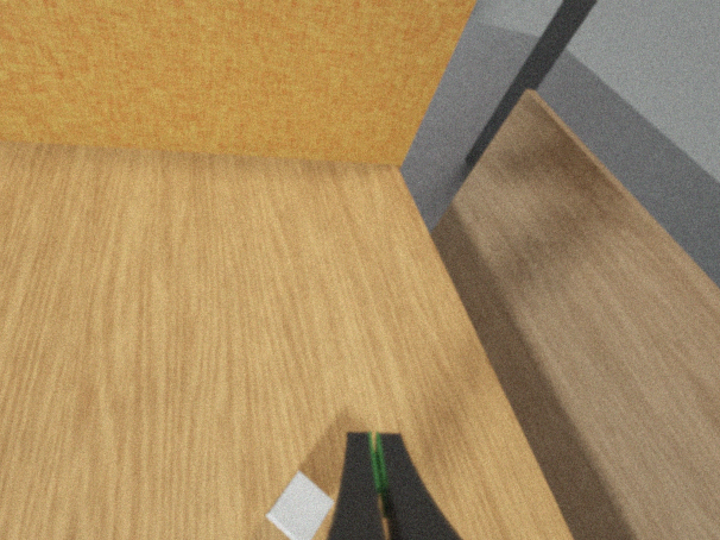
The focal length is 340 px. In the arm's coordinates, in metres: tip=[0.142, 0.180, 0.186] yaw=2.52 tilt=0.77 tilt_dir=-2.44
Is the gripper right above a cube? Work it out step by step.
Cube: pixel (300, 509)
Where the gripper would land if it went straight down: (284, 495)
Error right in the picture: about 0.015 m
Error up in the picture: about -0.010 m
Picture right, in the arm's axes = (cos(yaw), sin(yaw)) = (cos(2.52), sin(2.52)) = (-0.813, 0.582)
Picture up, in the arm's axes = (-sin(yaw), cos(yaw)) = (-0.582, -0.813)
Move = error right * picture right + error up * picture up = 0.015 * (-0.813, 0.582) + (-0.010) * (-0.582, -0.813) = (-0.006, 0.017) m
Target = tip + move = (0.142, 0.180) + (-0.006, 0.017) = (0.136, 0.197) m
Distance to move = sqrt((-0.006)^2 + 0.017^2) = 0.018 m
Lined up (within 0.02 m)? 0.018 < 0.02, so yes
